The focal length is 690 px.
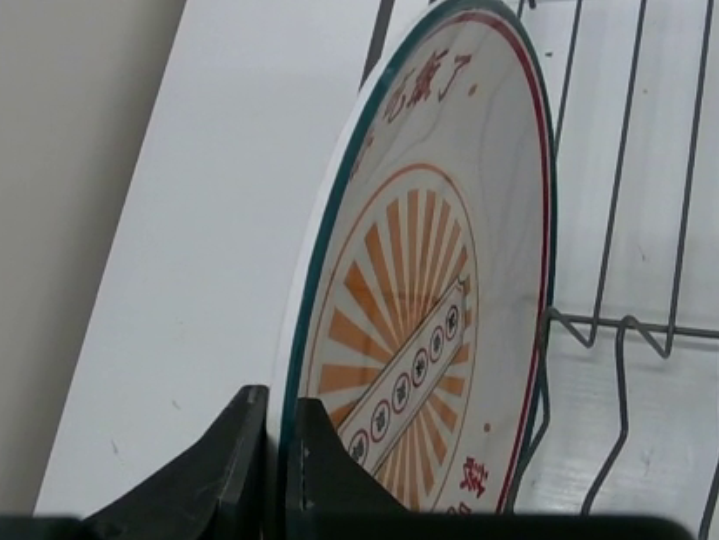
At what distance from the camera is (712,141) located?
34.9cm

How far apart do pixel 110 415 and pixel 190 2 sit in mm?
298

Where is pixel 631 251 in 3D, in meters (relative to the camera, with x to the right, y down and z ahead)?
(0.131, -0.008, 0.342)

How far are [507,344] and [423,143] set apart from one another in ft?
0.34

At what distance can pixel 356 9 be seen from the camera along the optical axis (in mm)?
449

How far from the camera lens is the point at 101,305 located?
1.425ft

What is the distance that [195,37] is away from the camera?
0.49 m

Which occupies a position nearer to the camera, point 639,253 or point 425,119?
point 425,119

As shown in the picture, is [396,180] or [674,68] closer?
[396,180]

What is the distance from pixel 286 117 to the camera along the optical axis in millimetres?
437

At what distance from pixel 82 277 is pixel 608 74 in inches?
13.58

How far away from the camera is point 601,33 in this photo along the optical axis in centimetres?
38.8

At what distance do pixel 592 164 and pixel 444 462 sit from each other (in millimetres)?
198

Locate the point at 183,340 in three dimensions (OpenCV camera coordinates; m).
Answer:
(-0.106, 0.043, 0.405)

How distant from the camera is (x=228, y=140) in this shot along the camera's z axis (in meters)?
0.45

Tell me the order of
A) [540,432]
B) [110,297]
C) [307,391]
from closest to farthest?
[307,391]
[540,432]
[110,297]

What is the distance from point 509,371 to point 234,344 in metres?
0.18

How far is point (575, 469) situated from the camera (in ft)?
1.03

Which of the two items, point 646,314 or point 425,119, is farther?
point 646,314

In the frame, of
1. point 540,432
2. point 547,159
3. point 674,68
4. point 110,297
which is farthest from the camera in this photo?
point 110,297

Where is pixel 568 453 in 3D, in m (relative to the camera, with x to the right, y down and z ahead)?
(0.096, 0.085, 0.317)

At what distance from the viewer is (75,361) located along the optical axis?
1.445 ft

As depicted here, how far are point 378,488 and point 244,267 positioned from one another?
32.8 centimetres
